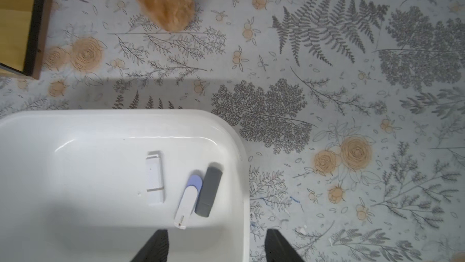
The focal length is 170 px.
Query: How big is the sideways gap from the hand to the white usb flash drive at pixel (153, 161), and which way? Roughly is fine.
Result: left 8 cm
Query: fingertips to the white usb flash drive at pixel (153, 161), forward component along the gripper's axis only? Roughly is fine.
Result: approx. 11 cm
